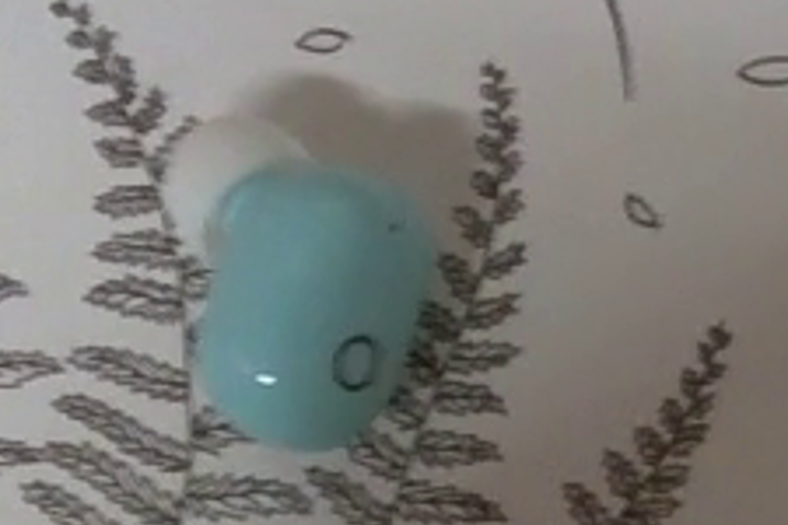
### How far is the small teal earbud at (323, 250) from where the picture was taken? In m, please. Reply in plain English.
The camera sees the small teal earbud at (323, 250) at a depth of 0.102 m.

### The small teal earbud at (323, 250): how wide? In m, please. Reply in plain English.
The breadth of the small teal earbud at (323, 250) is about 0.017 m.

